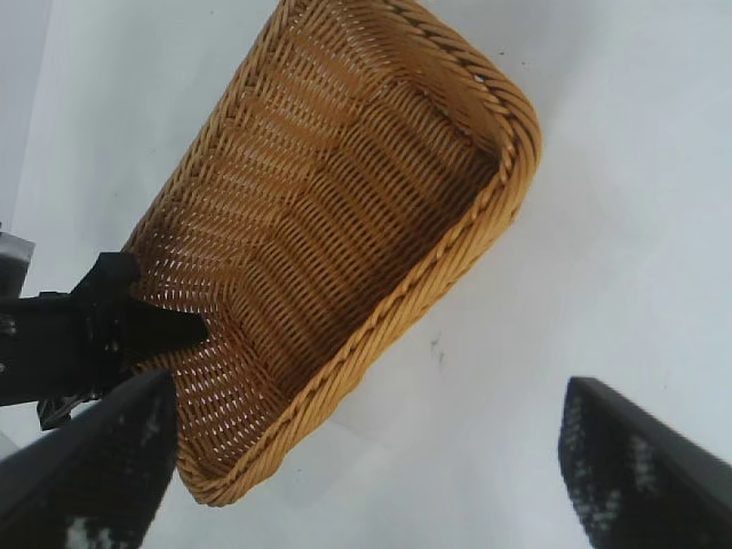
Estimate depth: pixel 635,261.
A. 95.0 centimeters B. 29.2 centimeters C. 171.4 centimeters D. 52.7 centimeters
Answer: B. 29.2 centimeters
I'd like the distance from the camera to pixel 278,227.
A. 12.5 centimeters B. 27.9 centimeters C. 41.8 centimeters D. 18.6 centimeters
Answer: C. 41.8 centimeters
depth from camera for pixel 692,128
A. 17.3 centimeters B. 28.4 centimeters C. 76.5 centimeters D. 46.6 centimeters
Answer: B. 28.4 centimeters
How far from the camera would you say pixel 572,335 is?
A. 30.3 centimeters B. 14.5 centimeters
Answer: A. 30.3 centimeters
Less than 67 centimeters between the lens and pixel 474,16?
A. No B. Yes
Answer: B. Yes
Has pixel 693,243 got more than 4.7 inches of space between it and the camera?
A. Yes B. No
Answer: A. Yes
